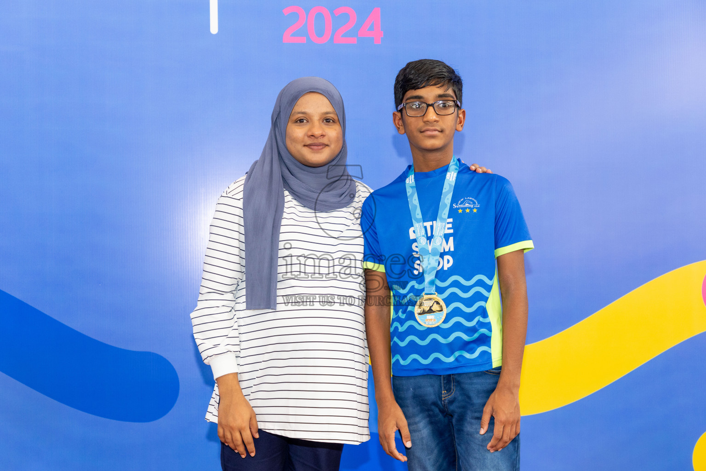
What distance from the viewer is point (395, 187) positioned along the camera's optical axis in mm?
1678

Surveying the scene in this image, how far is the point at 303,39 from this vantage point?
8.14 ft

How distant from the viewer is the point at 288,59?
2.48m

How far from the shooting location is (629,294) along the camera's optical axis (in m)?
2.60

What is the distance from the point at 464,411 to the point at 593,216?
1590mm

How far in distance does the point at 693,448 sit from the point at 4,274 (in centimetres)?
358

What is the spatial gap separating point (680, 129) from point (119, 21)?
116 inches

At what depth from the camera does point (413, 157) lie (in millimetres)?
1718

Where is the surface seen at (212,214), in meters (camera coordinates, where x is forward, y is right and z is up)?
(2.51, -0.71, 0.11)

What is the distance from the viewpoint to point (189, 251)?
2.47 metres

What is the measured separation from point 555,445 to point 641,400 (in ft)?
1.69

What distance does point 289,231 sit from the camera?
148 cm

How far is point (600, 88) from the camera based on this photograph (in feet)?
8.58

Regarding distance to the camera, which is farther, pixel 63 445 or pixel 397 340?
pixel 63 445

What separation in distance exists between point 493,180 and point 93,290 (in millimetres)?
1924

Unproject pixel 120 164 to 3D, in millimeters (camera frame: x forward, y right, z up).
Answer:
(2414, -1134, 346)

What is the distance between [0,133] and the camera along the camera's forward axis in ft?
7.77

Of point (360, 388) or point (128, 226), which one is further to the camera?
point (128, 226)

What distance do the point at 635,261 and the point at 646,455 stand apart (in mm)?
1007

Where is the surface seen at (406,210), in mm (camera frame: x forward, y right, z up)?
(1603, 173, 80)

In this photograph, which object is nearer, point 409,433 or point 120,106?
point 409,433
